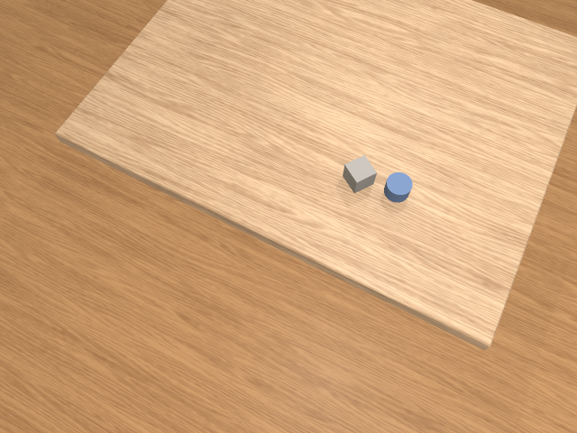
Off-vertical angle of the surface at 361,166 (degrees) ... 90°
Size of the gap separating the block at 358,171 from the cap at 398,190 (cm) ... 2 centimeters
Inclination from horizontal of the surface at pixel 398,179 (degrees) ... 0°
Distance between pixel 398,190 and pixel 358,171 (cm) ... 7 centimeters
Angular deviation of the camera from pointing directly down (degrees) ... 25°
